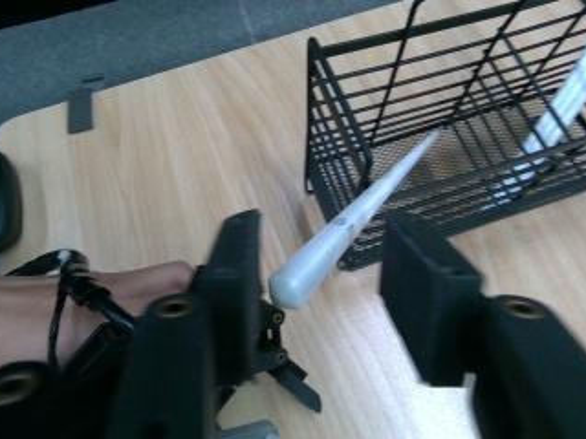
What's the z-distance of the spot at pixel (24, 297) from the camera?
A. 4.7 cm B. 9.4 cm C. 18.8 cm D. 2.4 cm

C.

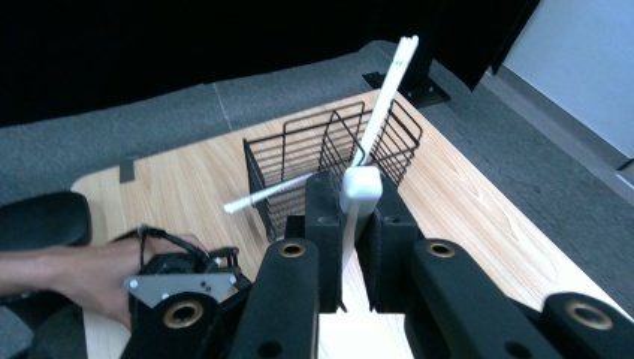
What's the z-distance of the spot at pixel (583, 187) from the camera?
A. 137.3 cm B. 218.6 cm

A.

